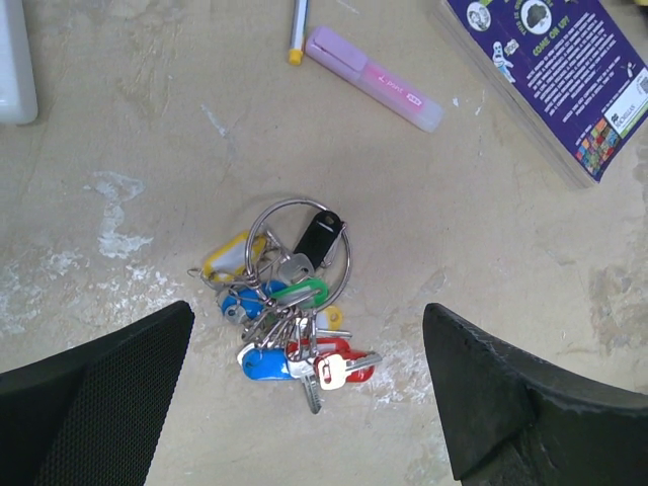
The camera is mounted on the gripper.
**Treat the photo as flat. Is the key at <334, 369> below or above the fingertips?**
below

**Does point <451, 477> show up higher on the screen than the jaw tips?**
no

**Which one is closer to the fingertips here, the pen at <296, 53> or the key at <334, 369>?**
the key

